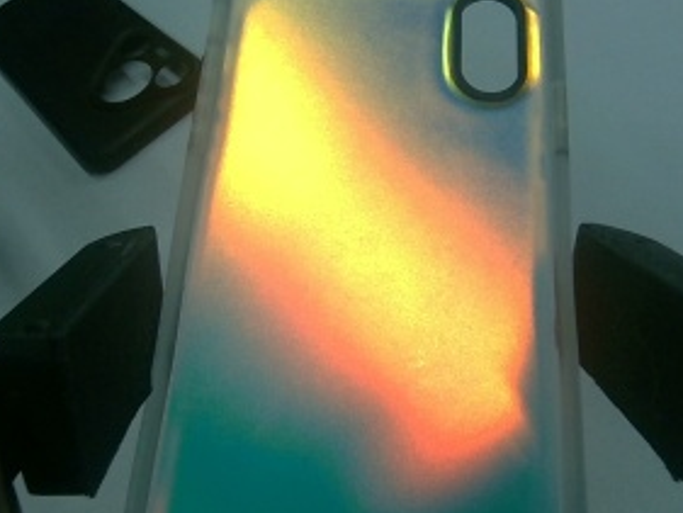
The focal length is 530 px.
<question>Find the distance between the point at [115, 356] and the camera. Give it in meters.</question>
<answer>About 0.074 m.</answer>
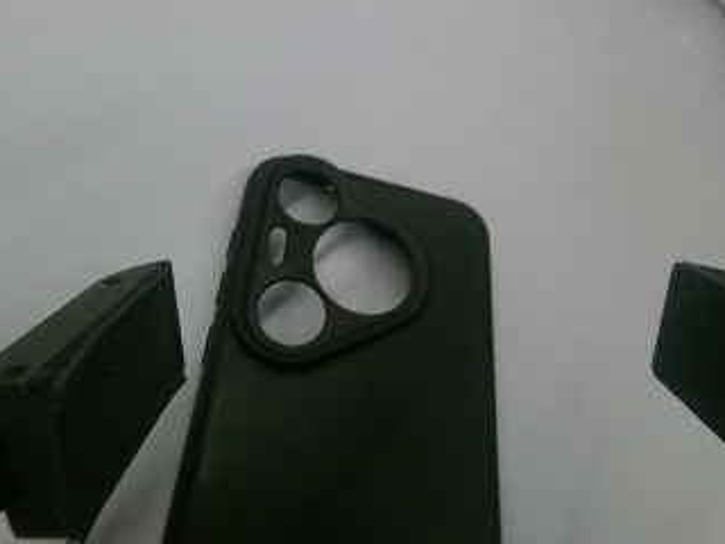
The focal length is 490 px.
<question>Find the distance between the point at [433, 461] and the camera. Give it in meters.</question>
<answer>About 0.125 m.</answer>
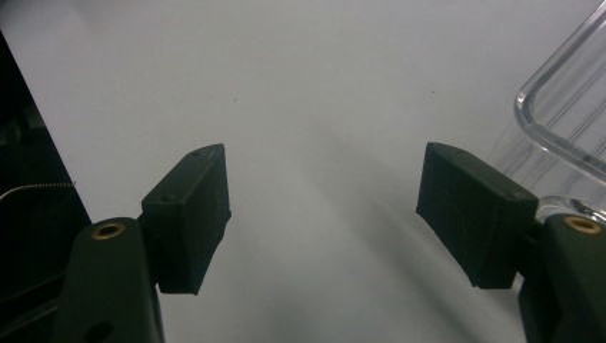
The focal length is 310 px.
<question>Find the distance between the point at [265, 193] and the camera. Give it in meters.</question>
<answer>About 0.162 m.</answer>
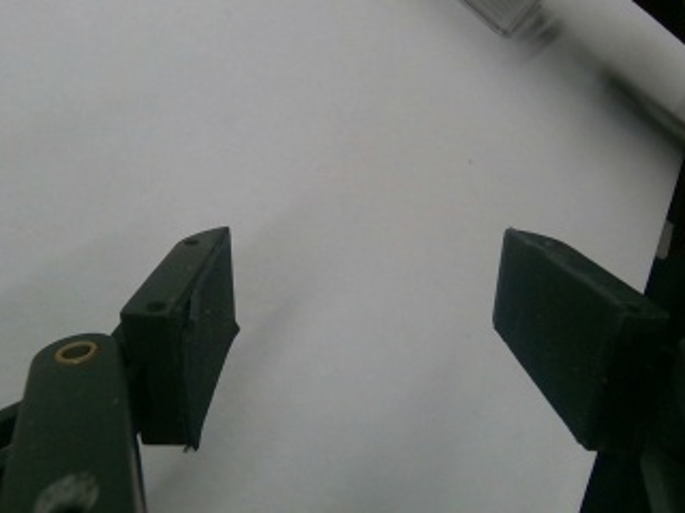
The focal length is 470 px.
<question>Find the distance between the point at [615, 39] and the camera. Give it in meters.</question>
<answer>About 0.394 m.</answer>
